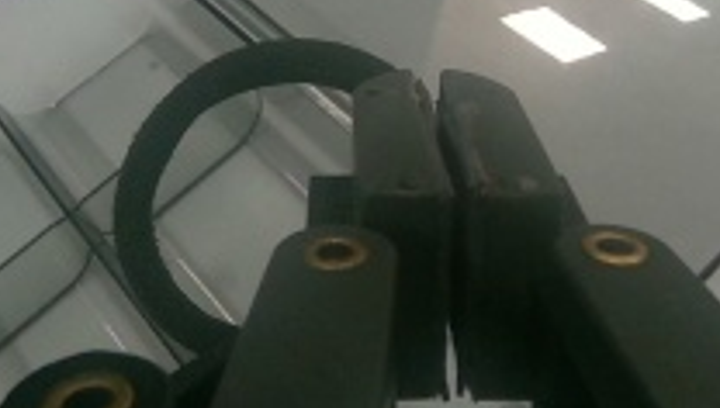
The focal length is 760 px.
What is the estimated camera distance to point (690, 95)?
199mm

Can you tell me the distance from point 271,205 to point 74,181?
62mm

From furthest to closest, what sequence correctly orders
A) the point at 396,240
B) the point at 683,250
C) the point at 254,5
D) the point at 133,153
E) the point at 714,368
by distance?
the point at 254,5 → the point at 683,250 → the point at 133,153 → the point at 396,240 → the point at 714,368

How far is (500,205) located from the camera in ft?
0.256

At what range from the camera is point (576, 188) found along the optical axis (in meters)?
0.193

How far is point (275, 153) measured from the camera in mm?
214

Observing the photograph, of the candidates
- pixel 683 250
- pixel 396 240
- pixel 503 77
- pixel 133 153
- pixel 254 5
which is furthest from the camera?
pixel 254 5

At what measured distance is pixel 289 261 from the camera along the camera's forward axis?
0.073 metres

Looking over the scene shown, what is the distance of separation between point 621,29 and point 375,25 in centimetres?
7.3

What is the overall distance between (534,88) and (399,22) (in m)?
0.048

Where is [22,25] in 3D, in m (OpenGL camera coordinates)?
(-0.096, 0.051, -0.211)

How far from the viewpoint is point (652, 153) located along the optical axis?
0.194m

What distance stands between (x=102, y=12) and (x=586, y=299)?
19.9 cm

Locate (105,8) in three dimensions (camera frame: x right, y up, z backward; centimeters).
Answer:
(-7.8, 6.0, -22.7)

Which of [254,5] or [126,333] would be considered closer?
[126,333]

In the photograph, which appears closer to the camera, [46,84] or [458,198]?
[458,198]

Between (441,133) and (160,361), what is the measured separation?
0.409 feet

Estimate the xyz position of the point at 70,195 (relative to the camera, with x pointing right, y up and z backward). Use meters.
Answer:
(-0.083, 0.003, -0.219)

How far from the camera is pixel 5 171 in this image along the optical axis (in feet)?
0.750

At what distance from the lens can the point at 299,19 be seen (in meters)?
0.236

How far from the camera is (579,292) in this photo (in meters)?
0.068

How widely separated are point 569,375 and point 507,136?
0.095 ft

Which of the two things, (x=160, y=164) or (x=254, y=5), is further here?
(x=254, y=5)
